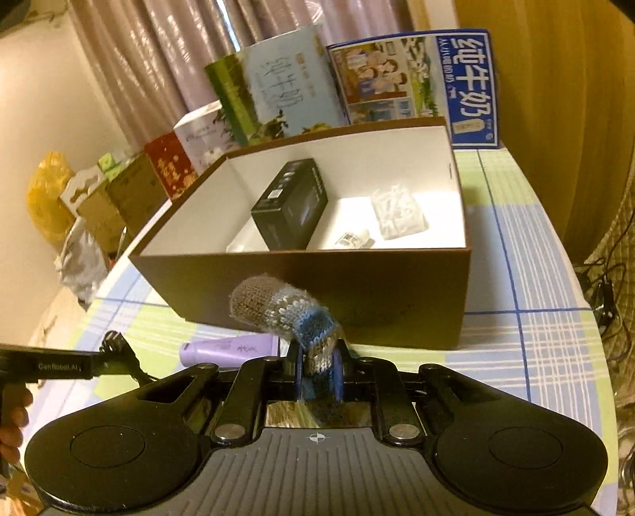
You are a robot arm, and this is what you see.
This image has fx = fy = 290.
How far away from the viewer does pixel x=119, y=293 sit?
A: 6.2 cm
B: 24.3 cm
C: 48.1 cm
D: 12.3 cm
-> C
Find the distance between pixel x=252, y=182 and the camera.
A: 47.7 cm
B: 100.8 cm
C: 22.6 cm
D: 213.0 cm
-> A
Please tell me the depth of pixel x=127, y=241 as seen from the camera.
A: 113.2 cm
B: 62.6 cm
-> A
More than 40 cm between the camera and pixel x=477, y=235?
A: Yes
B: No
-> B
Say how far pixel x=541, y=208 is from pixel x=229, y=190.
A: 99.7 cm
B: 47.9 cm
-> B
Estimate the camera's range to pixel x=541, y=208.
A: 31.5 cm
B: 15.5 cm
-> A
